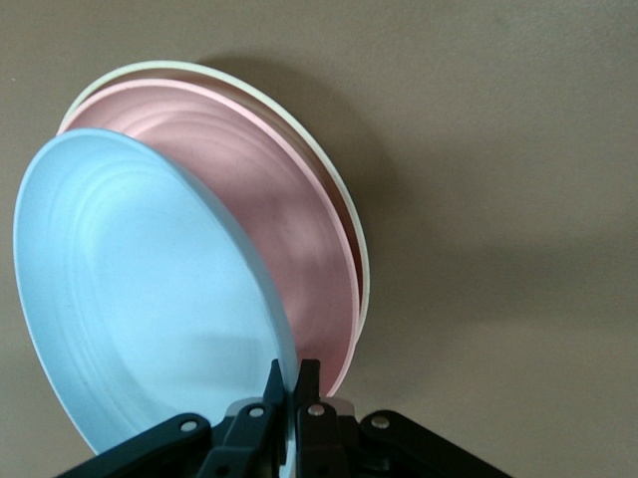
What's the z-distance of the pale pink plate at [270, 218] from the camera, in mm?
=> 195
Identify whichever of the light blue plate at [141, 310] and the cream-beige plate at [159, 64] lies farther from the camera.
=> light blue plate
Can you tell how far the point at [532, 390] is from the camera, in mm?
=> 194
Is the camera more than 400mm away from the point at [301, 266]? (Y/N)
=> N
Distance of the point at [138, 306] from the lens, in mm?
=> 219
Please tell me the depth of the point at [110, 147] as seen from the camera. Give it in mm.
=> 171
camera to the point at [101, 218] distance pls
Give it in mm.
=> 205
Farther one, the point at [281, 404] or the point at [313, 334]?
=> point at [313, 334]
